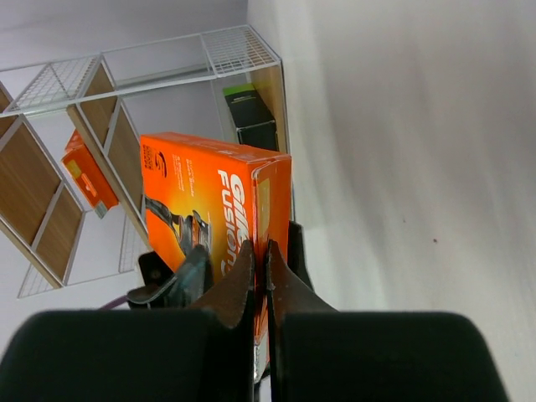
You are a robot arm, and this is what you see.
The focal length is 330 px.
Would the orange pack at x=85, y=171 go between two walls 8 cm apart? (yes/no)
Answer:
Yes
